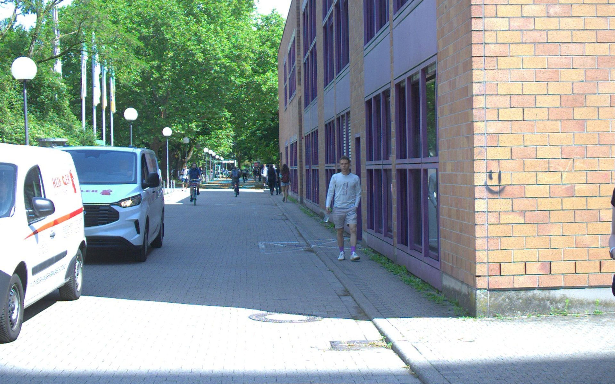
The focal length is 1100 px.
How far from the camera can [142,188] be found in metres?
18.1

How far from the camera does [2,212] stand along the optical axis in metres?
11.1

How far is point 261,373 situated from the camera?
28.3 feet

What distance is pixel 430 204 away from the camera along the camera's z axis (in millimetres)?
15120

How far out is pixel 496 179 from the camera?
10.7 m

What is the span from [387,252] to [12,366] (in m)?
10.7

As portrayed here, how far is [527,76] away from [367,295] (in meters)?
4.13

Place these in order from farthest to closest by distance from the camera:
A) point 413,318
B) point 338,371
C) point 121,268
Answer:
point 121,268
point 413,318
point 338,371

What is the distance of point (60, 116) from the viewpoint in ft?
151

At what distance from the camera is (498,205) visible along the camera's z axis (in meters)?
10.8

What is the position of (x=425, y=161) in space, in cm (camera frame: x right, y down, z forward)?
(179, -39, 1644)

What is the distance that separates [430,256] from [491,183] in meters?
4.76

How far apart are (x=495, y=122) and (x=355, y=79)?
13584 millimetres

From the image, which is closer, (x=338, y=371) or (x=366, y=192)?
(x=338, y=371)

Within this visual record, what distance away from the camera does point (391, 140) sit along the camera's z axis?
59.0 ft

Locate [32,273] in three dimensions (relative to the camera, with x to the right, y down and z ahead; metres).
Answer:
(-2.48, 0.78, 9.99)

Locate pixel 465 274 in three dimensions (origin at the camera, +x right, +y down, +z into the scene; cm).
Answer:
(171, 91, 1166)

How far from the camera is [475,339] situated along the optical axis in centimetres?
992

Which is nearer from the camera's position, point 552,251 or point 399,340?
point 399,340

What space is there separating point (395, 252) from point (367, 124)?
4724mm

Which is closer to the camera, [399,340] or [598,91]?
[399,340]

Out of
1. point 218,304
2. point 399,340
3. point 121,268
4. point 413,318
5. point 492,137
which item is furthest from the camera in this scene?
point 121,268

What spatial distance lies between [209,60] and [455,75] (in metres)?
68.0
